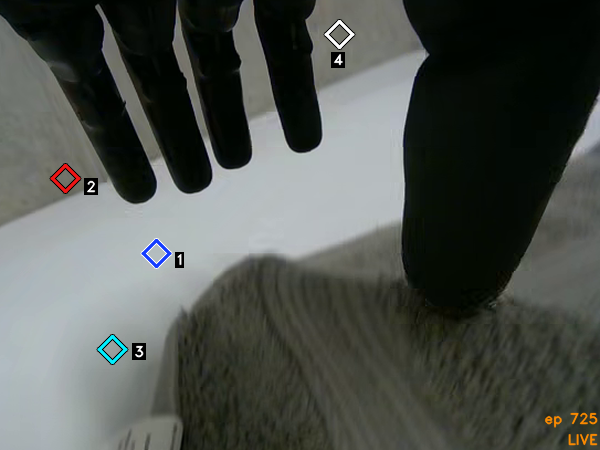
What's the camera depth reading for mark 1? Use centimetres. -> 34.1 cm.
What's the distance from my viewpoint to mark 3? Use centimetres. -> 26.1 cm.
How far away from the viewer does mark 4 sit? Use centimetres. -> 75.7 cm.
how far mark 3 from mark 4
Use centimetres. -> 66.5 cm.
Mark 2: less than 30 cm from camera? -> Nope.
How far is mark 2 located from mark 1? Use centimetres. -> 26.1 cm.
